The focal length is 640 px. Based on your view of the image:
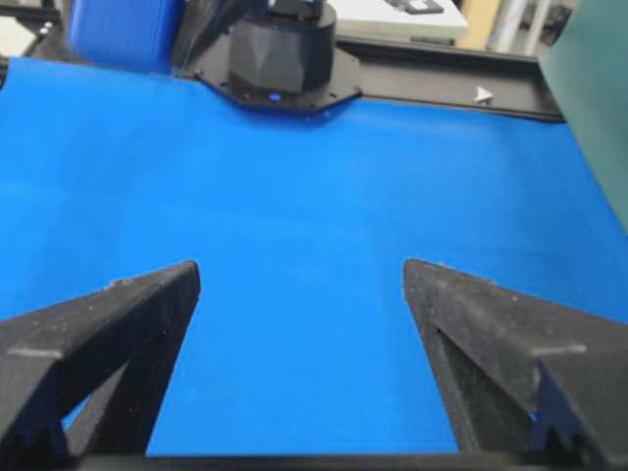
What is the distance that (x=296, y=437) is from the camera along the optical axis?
424 millimetres

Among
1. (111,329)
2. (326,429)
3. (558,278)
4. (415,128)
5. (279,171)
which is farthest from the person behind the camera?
(415,128)

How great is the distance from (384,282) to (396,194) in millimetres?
121

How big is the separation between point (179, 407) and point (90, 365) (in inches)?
13.66

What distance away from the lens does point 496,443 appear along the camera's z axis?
0.380 feet

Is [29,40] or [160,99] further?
[29,40]

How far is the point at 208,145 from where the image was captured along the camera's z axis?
2.136 feet

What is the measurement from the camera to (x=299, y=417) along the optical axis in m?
0.436

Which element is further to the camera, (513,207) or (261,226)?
(513,207)

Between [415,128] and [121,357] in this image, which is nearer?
[121,357]

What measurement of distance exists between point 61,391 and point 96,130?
0.602 metres

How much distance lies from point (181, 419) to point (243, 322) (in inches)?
3.77

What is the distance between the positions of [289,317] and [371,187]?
19.1cm

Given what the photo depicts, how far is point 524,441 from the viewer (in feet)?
0.375

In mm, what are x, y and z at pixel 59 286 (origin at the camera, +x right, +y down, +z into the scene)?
(-191, 32, 487)

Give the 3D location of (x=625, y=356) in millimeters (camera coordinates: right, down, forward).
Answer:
(42, 15, 86)

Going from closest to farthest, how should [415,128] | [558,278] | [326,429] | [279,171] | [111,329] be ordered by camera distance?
[111,329], [326,429], [558,278], [279,171], [415,128]

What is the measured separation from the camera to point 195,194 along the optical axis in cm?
59.4

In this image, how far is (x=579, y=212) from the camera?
0.644 m

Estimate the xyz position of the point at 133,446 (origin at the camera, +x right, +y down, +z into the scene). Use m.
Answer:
(-0.032, 0.037, 0.117)

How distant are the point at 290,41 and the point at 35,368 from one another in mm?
643

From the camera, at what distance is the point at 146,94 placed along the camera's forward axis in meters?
0.700

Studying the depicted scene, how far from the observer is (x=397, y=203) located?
62.1cm
